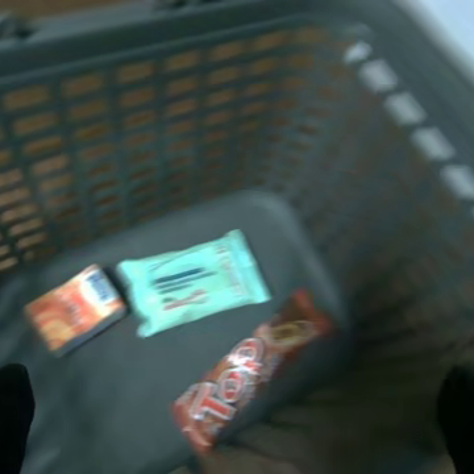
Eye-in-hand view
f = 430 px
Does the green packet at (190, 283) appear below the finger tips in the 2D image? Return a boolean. false
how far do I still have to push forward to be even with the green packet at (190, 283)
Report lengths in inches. 11.5
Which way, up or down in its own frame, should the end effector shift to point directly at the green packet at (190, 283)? down
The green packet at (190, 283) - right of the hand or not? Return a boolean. false
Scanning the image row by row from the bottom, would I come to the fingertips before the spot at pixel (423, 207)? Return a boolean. true
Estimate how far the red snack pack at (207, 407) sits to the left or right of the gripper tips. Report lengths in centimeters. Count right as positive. -2.2
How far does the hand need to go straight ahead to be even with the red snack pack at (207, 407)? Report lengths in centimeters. 20.4
